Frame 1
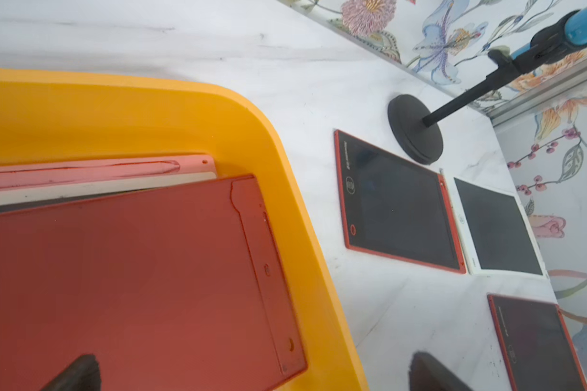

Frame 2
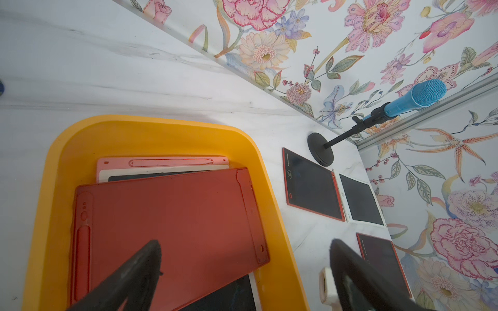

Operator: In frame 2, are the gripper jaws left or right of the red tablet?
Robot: right
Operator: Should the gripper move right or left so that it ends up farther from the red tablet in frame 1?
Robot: right
